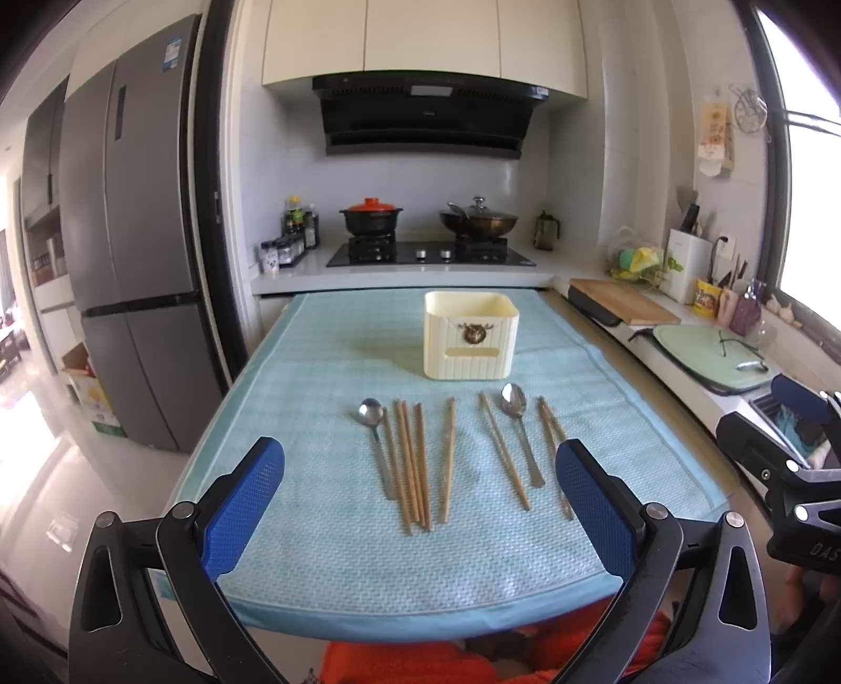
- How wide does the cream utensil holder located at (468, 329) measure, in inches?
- I'd put it at 6.1 in.
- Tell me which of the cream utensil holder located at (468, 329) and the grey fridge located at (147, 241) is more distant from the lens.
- The grey fridge is the farther one.
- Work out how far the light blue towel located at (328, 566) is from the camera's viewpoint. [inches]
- Close to 10.6 in.
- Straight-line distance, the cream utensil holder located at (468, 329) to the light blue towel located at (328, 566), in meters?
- 0.403 m or so.
